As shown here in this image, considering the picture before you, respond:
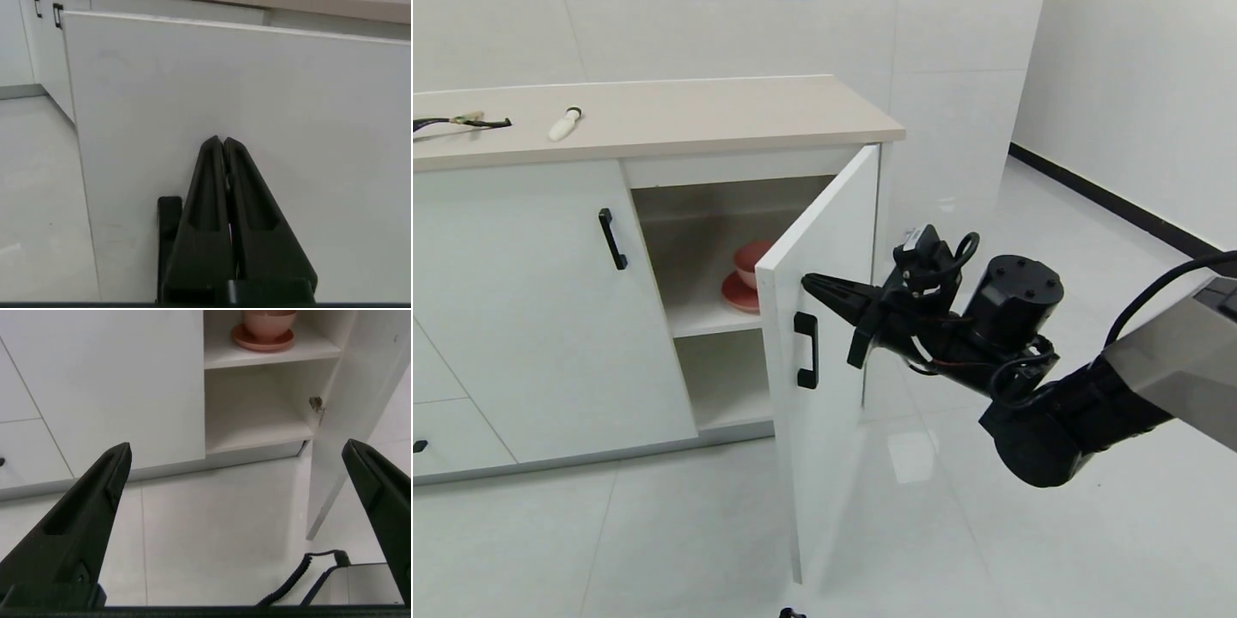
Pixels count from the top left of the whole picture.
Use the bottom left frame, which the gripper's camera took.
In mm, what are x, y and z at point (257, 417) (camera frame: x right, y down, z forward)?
(178, -157, 947)

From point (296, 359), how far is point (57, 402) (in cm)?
57.6

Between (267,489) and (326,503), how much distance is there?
7.15 inches

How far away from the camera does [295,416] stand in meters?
0.948

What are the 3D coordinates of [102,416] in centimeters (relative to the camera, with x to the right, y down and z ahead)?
(-24.5, -11.2, 68.2)

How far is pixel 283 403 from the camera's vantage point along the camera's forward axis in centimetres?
99.3

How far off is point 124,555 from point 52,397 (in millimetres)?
421

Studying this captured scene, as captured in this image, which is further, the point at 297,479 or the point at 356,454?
the point at 297,479

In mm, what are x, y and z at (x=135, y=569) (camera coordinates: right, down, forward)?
(-176, 271, 716)

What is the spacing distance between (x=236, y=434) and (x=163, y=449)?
24.5 centimetres

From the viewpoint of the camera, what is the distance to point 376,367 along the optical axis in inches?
24.12

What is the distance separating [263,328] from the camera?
693mm

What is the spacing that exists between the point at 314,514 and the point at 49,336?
78.5 centimetres

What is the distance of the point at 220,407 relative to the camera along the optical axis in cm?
98.1

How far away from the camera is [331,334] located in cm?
72.8

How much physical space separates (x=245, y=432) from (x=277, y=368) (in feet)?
1.016

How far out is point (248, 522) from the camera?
31.64 inches

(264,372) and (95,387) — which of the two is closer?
(95,387)

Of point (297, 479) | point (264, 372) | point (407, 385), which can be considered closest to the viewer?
point (297, 479)

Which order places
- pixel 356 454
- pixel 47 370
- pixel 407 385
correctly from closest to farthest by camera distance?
pixel 356 454 → pixel 47 370 → pixel 407 385

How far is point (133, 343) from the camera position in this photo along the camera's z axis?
584 mm

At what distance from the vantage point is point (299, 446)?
96.0 centimetres
